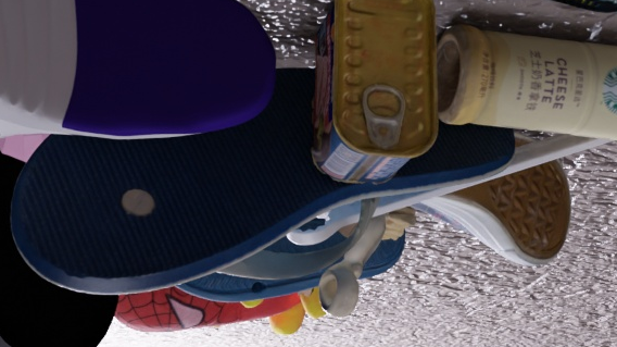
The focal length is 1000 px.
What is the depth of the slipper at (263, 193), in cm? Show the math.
Edges: (31, 266), (507, 130)
Actual size across the line of sight ≈ 27.4 cm
Size in the image = sqrt((507 - 31)^2 + (266 - 130)^2) = 495 px
Distance from the camera = focal length * actual size / size in the image = 1000 * 27.4 / 495 = 55.4 cm
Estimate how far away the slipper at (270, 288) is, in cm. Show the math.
Edges: (183, 290), (406, 235)
Actual size across the line of sight ≈ 18.3 cm
Size in the image = sqrt((406 - 183)^2 + (290 - 235)^2) = 230 px
Distance from the camera = focal length * actual size / size in the image = 1000 * 18.3 / 230 = 79.6 cm
